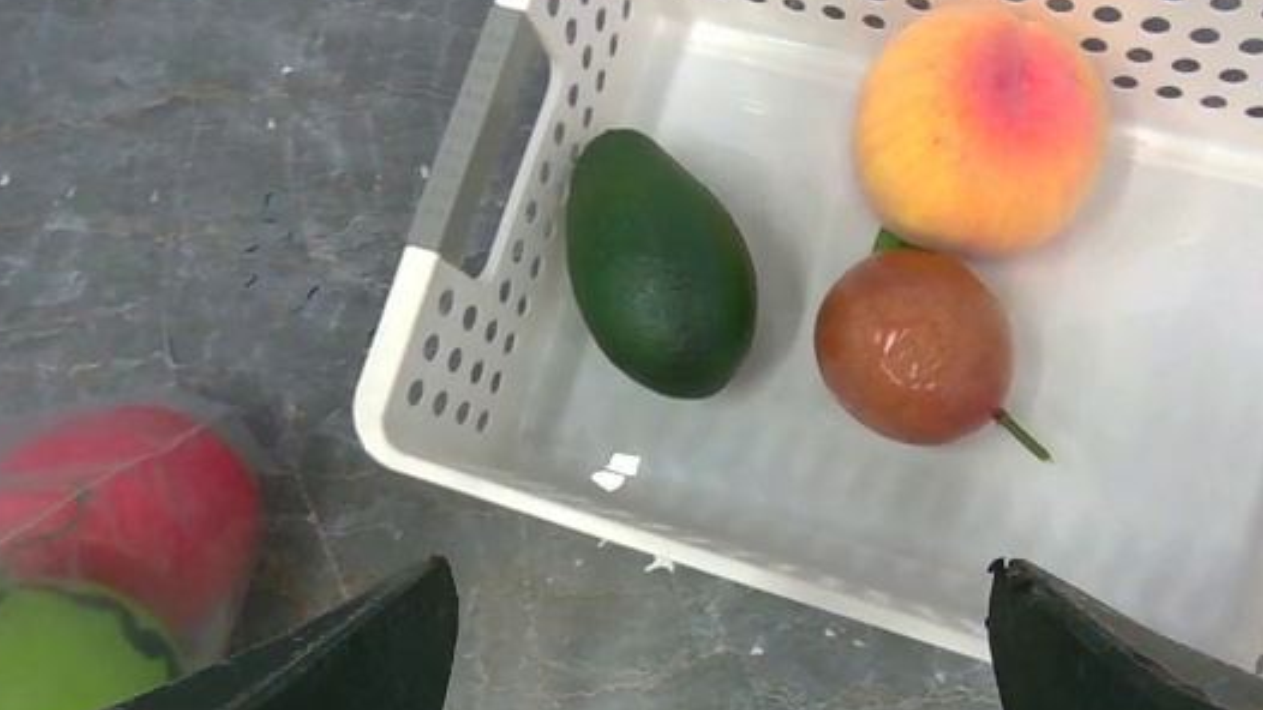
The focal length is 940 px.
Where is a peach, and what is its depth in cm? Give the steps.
Pixel: (983, 121)
Edges: (955, 253), (1007, 7)
Apparent span = √((1007 − 955)² + (253 − 7)²) = 251 px
Actual span ≈ 7.5 cm
Distance = focal length × actual span / apparent span = 940 × 7.5 / 251 = 28.1 cm
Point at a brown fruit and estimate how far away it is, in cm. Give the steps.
Pixel: (913, 341)
Edges: (817, 347), (1012, 347)
Apparent span = 1012 − 817 = 195 px
Actual span ≈ 6.0 cm
Distance = focal length × actual span / apparent span = 940 × 6.0 / 195 = 28.9 cm
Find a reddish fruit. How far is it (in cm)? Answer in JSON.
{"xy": [135, 500], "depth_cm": 28.8}
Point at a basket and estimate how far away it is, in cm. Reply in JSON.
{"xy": [1218, 325], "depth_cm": 32.5}
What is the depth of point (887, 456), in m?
0.333
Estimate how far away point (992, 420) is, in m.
0.300
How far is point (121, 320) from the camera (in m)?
0.381
